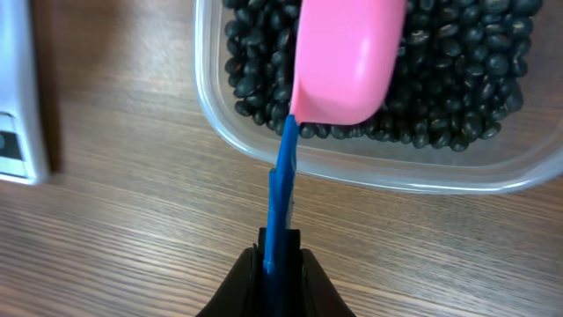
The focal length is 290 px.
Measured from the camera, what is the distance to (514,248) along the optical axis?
18.1 cm

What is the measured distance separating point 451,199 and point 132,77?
0.792ft

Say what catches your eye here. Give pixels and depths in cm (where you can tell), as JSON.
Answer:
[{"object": "clear tub", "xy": [369, 173]}, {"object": "beans", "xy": [457, 88], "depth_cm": 14.5}, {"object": "pink scoop", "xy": [347, 57]}]

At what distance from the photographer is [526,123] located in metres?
0.165

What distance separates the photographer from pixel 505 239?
0.595ft

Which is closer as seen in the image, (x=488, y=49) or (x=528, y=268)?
(x=488, y=49)

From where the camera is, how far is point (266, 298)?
0.249 ft

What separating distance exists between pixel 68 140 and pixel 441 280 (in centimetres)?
31.2

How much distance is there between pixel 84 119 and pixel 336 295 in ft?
0.820

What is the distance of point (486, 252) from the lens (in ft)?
0.609

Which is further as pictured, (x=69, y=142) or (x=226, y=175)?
(x=69, y=142)

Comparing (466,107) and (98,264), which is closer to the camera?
(466,107)

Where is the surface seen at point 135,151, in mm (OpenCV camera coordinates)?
(-114, -5, 228)

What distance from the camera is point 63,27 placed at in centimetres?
21.9

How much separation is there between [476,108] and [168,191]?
21.3 cm

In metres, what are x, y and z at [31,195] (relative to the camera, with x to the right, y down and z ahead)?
(-0.230, 0.034, 0.263)

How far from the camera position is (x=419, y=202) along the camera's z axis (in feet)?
0.618

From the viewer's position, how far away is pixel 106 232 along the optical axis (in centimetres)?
25.2
